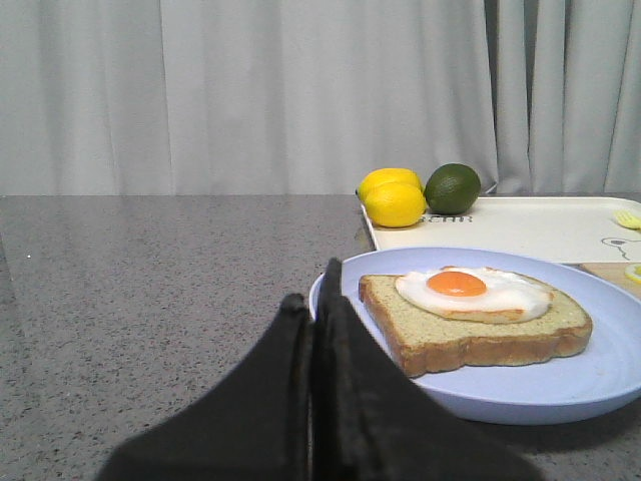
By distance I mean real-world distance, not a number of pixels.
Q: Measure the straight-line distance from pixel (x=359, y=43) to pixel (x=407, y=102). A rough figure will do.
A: Roughly 12 cm.
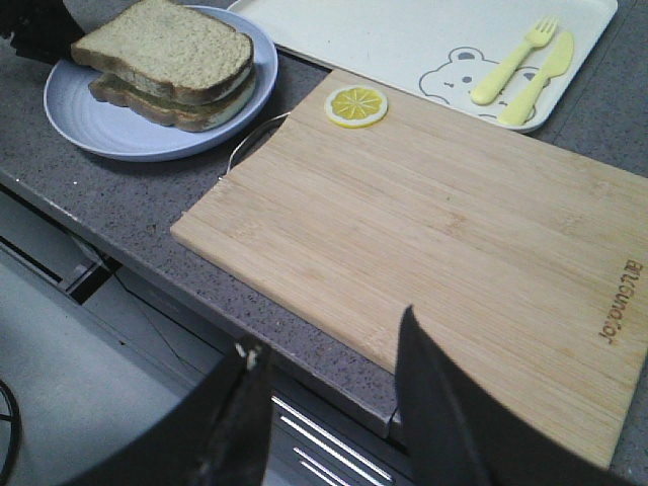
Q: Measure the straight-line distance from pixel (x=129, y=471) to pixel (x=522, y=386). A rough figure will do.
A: Roughly 29 cm.
